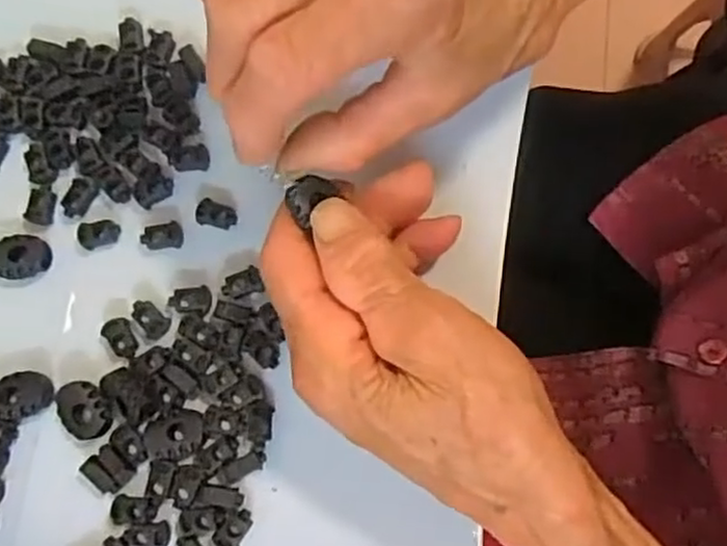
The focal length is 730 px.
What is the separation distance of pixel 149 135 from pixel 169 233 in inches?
1.65

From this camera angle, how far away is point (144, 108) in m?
0.29

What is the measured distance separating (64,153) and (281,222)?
11.1cm

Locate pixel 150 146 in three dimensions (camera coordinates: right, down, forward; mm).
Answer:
(-84, -50, 290)

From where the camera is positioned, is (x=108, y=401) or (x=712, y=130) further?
(x=712, y=130)

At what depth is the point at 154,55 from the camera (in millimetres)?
296

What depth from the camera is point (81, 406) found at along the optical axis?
268 millimetres

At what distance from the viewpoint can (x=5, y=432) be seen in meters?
0.27

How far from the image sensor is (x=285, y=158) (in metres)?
0.23

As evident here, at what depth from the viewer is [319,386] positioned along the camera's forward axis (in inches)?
8.38

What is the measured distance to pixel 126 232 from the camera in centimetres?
28.7

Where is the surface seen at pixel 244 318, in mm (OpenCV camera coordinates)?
(-44, 17, 272)

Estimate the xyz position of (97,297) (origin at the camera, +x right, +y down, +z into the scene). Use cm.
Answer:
(-10.2, 1.0, 28.3)

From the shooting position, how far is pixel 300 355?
0.715 feet

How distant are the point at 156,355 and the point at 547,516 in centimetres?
15.1

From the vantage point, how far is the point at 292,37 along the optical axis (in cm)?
18.7

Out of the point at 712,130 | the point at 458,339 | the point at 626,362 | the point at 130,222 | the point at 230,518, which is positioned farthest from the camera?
the point at 712,130

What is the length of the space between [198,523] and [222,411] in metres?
0.04

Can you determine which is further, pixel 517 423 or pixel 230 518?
pixel 230 518

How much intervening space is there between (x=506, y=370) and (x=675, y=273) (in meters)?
0.20

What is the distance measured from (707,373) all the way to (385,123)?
0.20 meters

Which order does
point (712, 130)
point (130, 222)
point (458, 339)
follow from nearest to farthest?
point (458, 339) < point (130, 222) < point (712, 130)

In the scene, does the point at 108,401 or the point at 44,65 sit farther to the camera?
the point at 44,65
